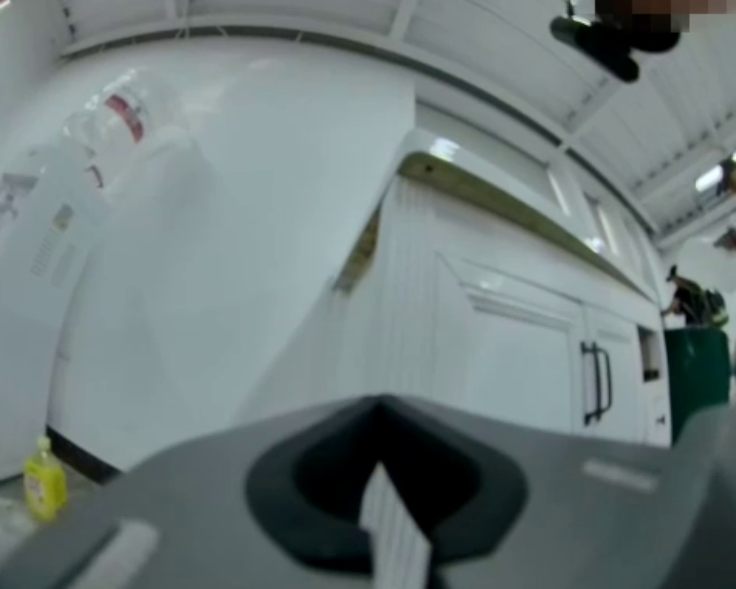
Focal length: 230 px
[request] Is the surface at column 522, row 265 further away from the camera than the surface at column 454, row 95?
[reply] no
[request] Is the surface at column 160, row 259 further away from the camera than the surface at column 476, row 126?
[reply] no
[request] Is the surface at column 174, row 357 further away from the camera than the surface at column 448, row 239?
[reply] yes
[request] Is the separation between the surface at column 245, row 174 and the camera under 400 millimeters?
[reply] no
[request] Please compute the straight-line distance between the surface at column 160, row 259 and the surface at column 522, row 265. Use mm. Digits only.
[reply] 874
